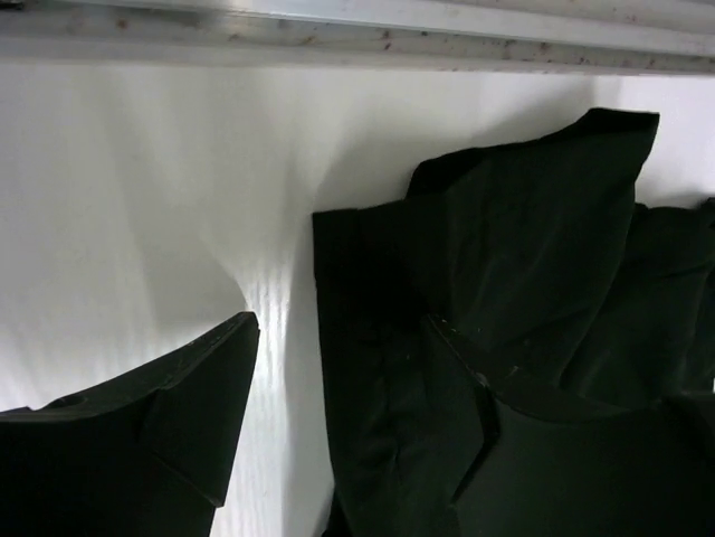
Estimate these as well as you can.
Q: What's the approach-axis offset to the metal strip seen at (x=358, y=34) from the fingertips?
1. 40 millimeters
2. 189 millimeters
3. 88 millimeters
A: 3. 88 millimeters
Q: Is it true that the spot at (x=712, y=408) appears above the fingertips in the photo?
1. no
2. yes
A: 1. no
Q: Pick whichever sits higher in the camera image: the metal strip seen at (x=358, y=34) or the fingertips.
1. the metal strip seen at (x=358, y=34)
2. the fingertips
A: 1. the metal strip seen at (x=358, y=34)
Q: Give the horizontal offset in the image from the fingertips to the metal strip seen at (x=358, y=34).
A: 5 millimeters to the right.
